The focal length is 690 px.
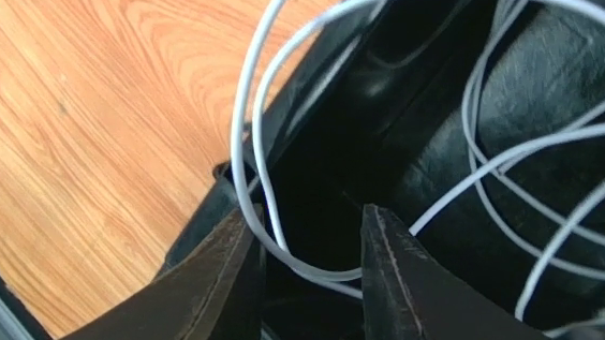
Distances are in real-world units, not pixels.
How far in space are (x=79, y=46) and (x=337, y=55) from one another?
0.183 meters

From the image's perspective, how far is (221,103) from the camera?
0.263 metres

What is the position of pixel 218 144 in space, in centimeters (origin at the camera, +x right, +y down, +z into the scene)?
(-3.2, -1.0, 26.8)

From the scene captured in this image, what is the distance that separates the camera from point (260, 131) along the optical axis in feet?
0.500

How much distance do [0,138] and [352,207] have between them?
0.193 m

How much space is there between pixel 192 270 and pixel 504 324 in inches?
1.80

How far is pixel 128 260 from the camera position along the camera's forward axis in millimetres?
307

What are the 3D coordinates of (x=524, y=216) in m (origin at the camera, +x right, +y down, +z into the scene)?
(0.067, 0.014, 0.209)

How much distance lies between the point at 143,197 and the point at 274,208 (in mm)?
146

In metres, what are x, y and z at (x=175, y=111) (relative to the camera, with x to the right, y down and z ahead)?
(-0.050, -0.024, 0.274)

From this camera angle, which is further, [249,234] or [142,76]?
[142,76]

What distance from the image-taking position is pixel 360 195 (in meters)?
0.229

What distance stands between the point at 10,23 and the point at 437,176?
0.684ft

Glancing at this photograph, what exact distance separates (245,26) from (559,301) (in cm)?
14.0

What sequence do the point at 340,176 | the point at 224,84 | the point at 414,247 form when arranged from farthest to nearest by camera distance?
1. the point at 224,84
2. the point at 340,176
3. the point at 414,247

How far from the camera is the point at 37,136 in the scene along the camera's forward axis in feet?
1.046

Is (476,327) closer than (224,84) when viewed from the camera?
Yes

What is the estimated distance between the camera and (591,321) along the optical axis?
20.4cm

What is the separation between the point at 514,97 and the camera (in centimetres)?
20.4

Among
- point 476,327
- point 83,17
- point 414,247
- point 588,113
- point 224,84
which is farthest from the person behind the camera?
point 83,17

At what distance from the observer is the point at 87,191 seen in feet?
1.017

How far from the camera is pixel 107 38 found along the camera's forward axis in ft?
0.929
